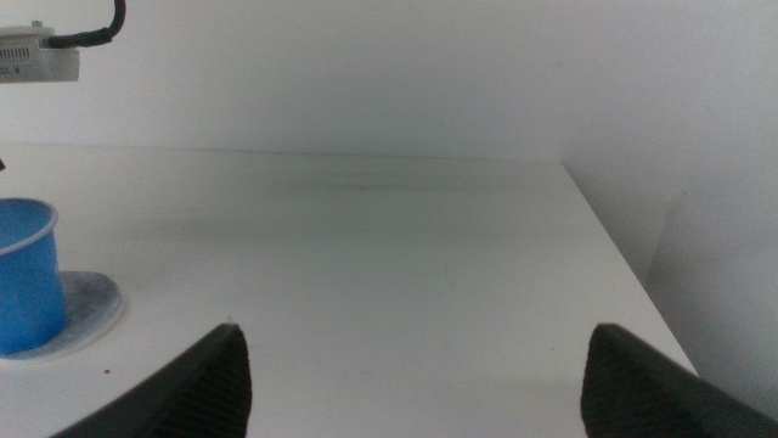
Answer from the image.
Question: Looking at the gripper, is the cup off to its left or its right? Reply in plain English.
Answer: The cup? left.

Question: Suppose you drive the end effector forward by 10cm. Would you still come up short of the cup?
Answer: yes

